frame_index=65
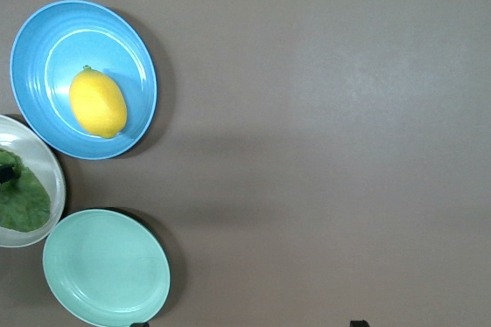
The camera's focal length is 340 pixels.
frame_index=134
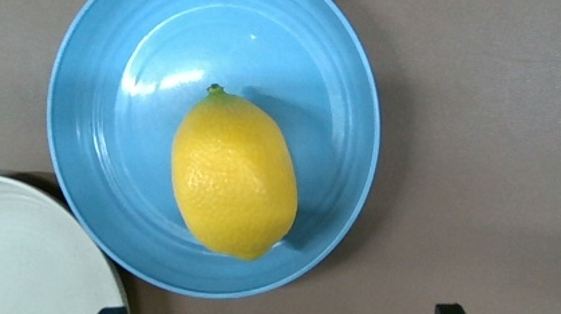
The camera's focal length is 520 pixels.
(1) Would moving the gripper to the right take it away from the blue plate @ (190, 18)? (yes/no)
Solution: yes
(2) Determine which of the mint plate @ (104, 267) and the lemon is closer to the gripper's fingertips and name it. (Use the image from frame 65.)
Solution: lemon
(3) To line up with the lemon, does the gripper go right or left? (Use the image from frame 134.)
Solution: left
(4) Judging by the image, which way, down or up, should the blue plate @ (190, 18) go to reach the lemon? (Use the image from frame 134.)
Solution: down
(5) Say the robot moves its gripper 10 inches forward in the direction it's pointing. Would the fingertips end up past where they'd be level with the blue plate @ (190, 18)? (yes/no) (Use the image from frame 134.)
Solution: yes
